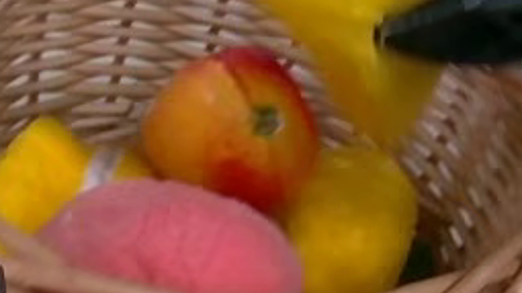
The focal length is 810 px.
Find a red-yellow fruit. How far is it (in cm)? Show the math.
Pixel: (236, 119)
Edge pixels: (159, 95), (319, 152)
Apparent size = √((319 − 159)² + (152 − 95)²) = 170 px
Real size ≈ 5.1 cm
Distance = focal length × real size ÷ apparent size = 810 × 5.1 ÷ 170 = 24.3 cm
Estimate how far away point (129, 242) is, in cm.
17.8
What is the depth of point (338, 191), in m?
0.26
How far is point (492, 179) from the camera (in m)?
0.25
